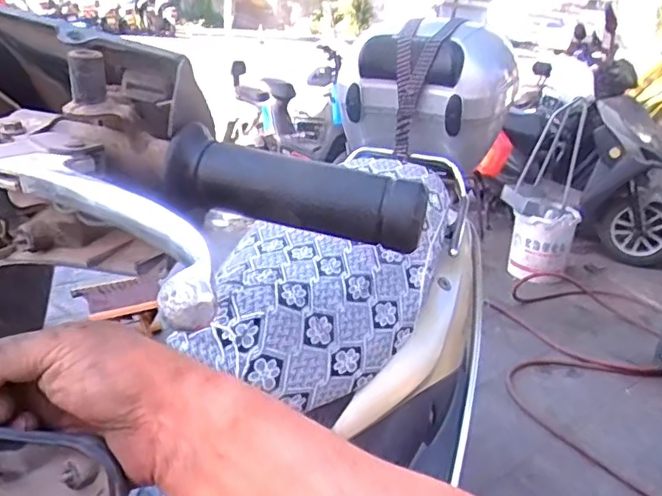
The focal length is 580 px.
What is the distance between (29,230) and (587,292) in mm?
2789

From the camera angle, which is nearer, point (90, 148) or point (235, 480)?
point (90, 148)

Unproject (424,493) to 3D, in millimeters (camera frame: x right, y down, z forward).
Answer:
(49, 129, 302)

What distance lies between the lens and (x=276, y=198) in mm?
252

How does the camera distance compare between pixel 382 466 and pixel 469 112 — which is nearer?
pixel 382 466

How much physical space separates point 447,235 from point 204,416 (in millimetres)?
862

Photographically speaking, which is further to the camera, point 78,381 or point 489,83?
point 489,83

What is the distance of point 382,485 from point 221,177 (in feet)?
0.580

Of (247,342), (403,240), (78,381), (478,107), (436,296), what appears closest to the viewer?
(403,240)

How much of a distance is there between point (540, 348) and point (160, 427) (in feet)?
7.569

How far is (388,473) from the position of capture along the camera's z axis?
0.309 metres

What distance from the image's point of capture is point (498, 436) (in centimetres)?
174.1

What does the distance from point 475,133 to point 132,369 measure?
1097mm

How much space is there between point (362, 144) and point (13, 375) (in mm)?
1123

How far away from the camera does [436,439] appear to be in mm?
981

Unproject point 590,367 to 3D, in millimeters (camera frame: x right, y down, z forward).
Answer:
(1013, 468, 2250)

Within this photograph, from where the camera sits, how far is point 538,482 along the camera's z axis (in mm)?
1587

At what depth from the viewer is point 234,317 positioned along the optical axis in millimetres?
742

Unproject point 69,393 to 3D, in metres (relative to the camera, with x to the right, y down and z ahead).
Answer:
(-0.131, 0.073, 0.287)

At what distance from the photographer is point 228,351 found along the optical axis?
28.49 inches

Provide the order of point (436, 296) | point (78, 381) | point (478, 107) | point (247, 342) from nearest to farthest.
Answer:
point (78, 381), point (247, 342), point (436, 296), point (478, 107)

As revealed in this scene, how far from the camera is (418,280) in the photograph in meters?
0.933

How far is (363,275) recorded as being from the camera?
2.870 ft
